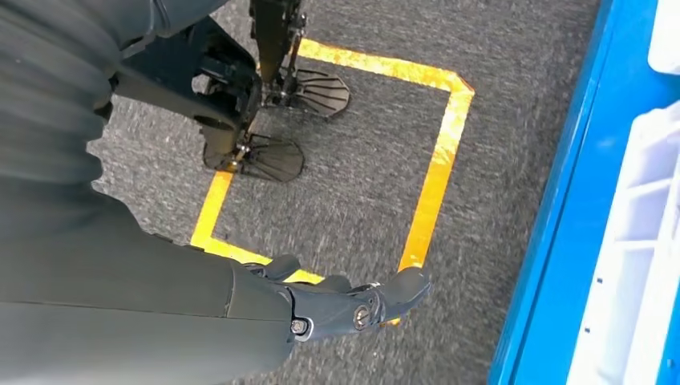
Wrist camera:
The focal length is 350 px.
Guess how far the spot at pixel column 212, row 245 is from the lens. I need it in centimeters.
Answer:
Approximately 72.9 centimeters
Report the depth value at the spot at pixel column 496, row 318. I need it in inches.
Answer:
Approximately 23.4 inches
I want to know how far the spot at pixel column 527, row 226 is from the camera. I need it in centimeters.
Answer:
Approximately 61.8 centimeters
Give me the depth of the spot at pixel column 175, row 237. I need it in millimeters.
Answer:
Approximately 749 millimeters
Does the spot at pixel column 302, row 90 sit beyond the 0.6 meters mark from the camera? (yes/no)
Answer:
Yes
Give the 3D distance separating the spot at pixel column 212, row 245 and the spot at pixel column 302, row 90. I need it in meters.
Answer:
Approximately 0.385 meters
